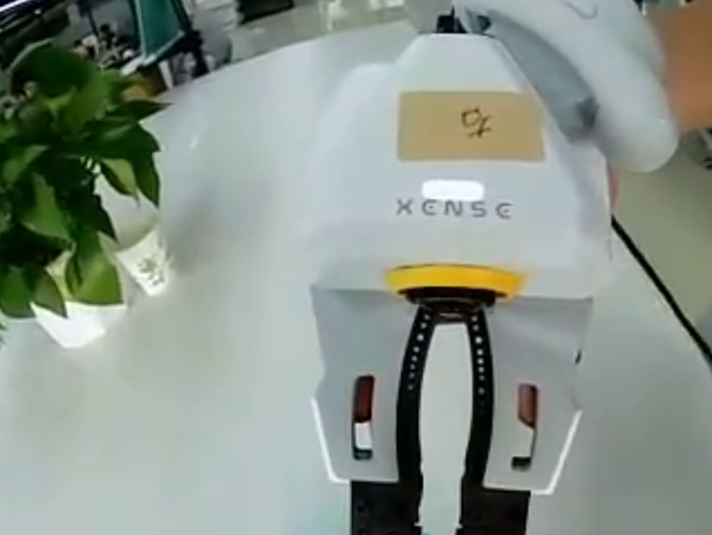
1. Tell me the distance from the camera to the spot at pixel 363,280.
9.9 centimetres.
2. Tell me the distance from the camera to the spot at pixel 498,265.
8.3 centimetres.
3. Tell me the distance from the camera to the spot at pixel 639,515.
23.9 centimetres.
